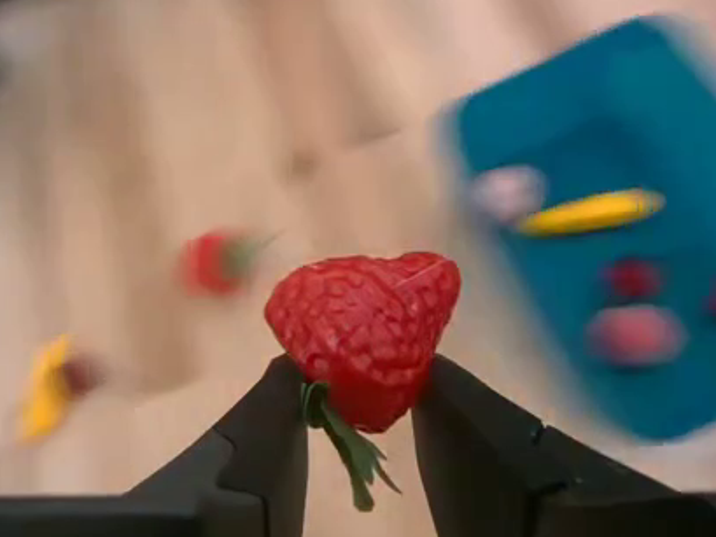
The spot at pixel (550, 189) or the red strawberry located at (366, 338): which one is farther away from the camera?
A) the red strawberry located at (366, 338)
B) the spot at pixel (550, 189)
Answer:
B)
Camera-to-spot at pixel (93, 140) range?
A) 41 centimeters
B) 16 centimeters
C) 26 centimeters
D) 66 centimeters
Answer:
A)
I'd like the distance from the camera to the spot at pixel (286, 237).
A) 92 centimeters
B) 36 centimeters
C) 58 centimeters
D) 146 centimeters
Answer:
B)
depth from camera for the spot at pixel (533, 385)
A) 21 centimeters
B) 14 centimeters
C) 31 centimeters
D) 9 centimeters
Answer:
C)
